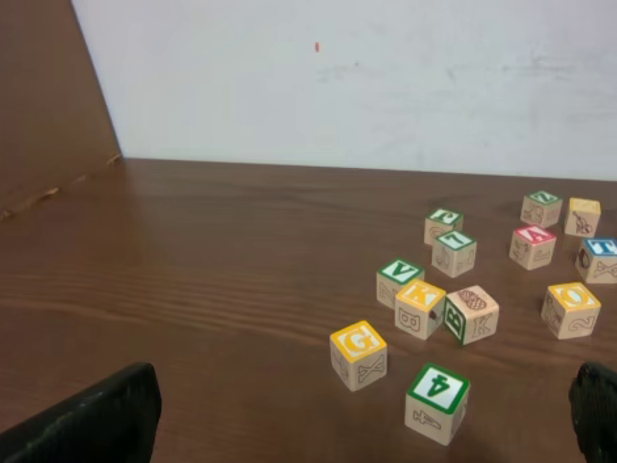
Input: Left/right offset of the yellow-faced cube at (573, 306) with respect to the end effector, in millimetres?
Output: 158 mm to the right
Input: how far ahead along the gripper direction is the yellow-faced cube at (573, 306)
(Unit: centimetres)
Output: 19.1 cm
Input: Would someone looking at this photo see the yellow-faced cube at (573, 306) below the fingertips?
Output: no
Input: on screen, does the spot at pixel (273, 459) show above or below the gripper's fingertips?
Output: below
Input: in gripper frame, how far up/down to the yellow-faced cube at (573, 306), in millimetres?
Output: 114 mm down
